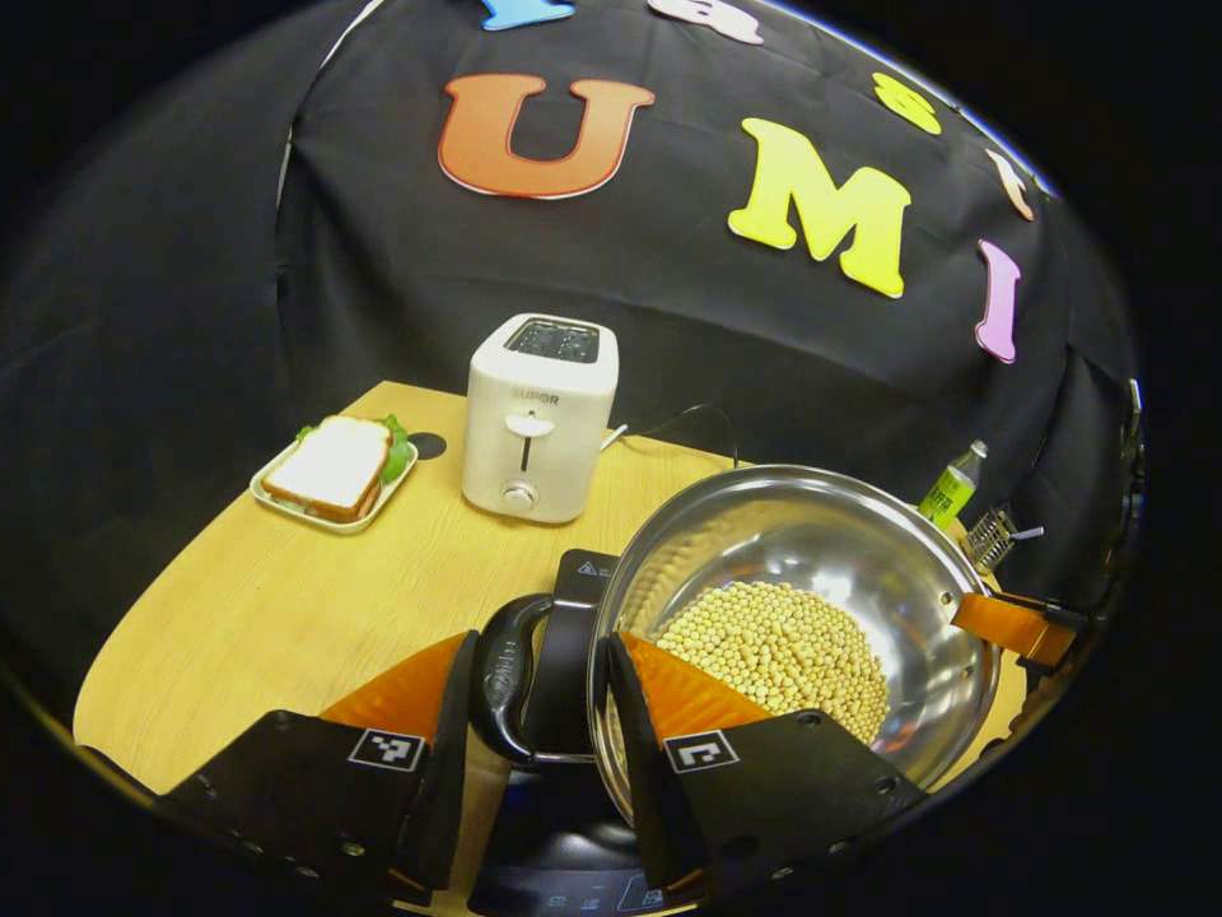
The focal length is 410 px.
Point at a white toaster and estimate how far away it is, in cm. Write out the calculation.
Position in the image: (545, 361)
Opposite edges: (469, 404), (605, 429)
Span in pixels = sqrt((605 - 469)^2 + (429 - 404)^2) = 138 px
Actual span ≈ 11.0 cm
Distance from the camera = focal length * actual span / span in pixels = 410 * 11.0 / 138 = 32.7 cm
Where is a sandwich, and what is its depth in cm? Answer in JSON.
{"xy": [325, 479], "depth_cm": 31.8}
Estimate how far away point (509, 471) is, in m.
0.34
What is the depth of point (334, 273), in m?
0.51
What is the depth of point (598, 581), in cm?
27.3
